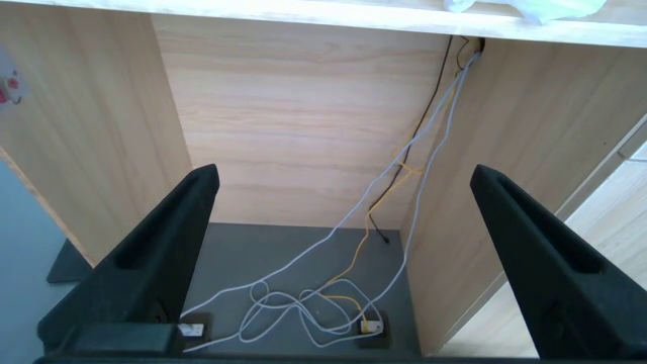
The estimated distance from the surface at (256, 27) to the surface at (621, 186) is 73.9 cm.
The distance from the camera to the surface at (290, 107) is 93.7 cm.
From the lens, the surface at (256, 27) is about 79.4 cm away.
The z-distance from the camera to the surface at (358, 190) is 116.9 cm.
